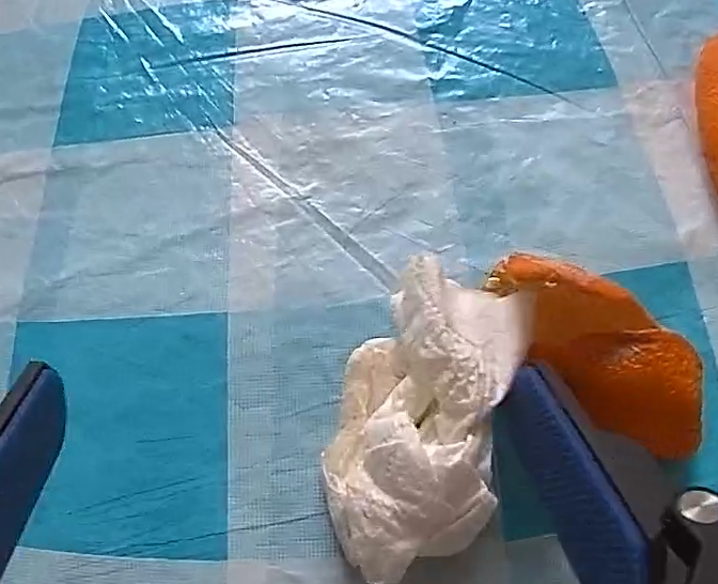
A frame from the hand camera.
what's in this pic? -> A crumpled white tissue and what look like pieces of orange peel on a blue and white checked plastic tablecloth, with a gripper's two blue fingers in view.
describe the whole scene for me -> The camera looks down at a shiny, creased plastic tablecloth with teal, pale blue and white checks. A wadded white tissue sits between two blue gripper fingers, up against the right one, with a curved orange piece that looks like peel partly behind that finger. Another orange piece is cut off at the right edge of the frame.
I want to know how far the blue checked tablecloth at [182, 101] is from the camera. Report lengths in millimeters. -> ~180 mm.
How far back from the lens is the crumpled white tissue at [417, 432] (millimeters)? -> ~118 mm.
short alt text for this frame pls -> Gripper by crumpled tissue and orange peel
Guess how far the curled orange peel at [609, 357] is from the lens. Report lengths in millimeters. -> ~118 mm.
